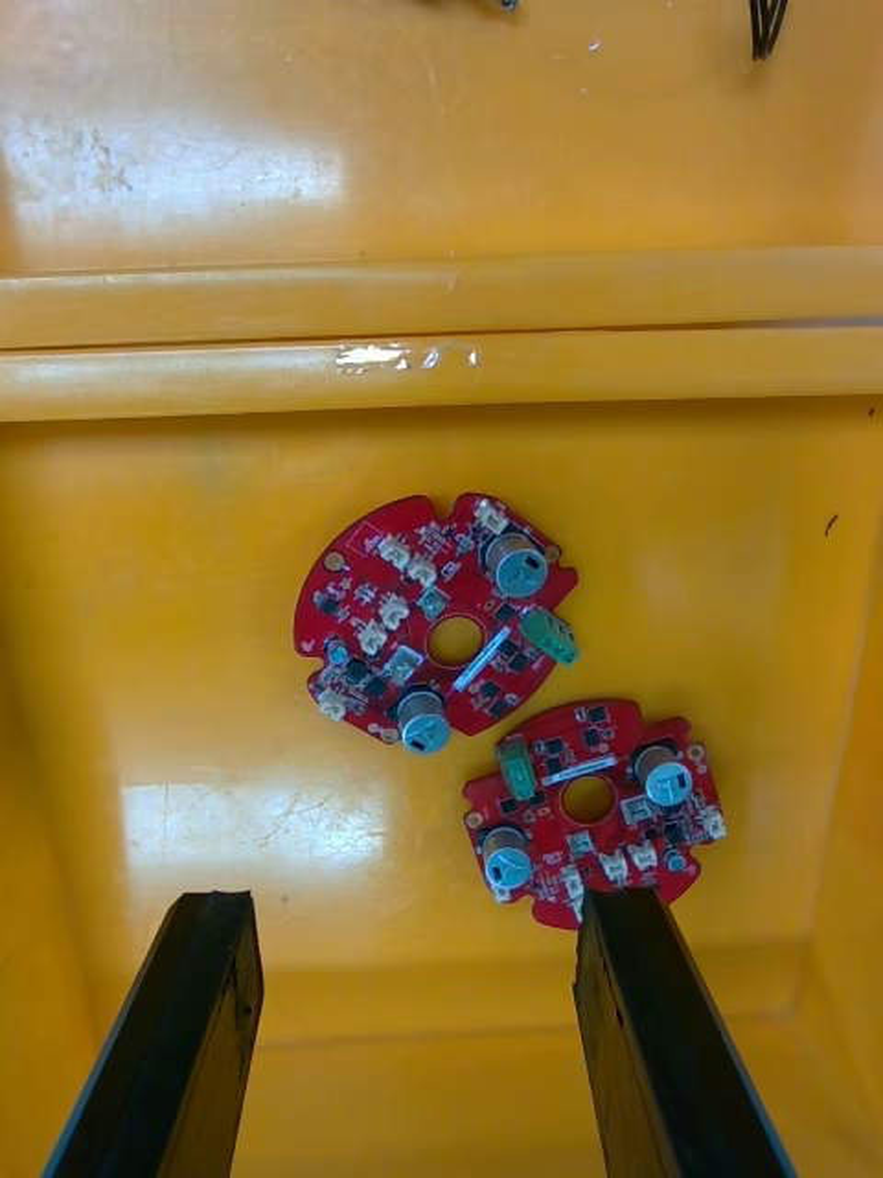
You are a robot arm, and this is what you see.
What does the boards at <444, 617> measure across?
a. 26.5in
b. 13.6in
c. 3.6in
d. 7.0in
c. 3.6in

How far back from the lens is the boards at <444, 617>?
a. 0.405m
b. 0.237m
b. 0.237m

